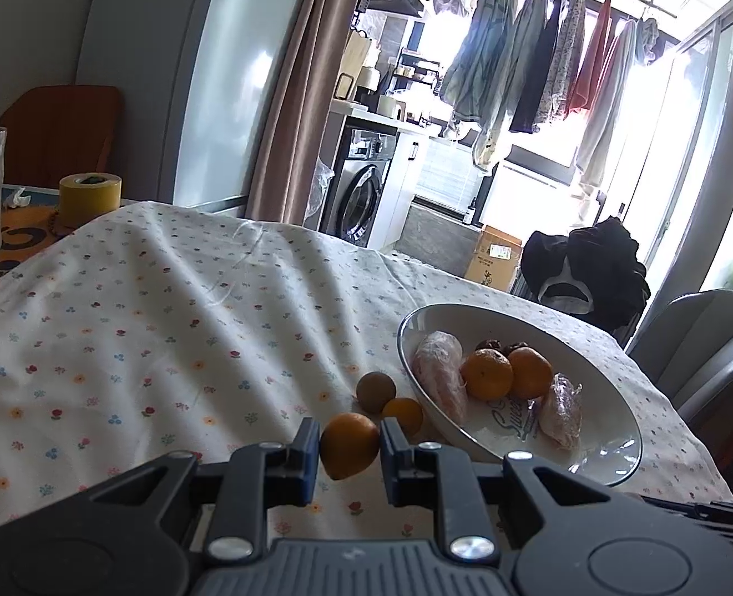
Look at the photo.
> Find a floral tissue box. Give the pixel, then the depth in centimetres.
There isn't a floral tissue box in this view.
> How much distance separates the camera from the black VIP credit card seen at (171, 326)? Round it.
I can't answer that: there isn't a black VIP credit card in the photo.
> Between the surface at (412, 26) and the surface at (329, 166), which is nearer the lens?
The surface at (329, 166)
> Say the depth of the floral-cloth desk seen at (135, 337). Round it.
25 cm
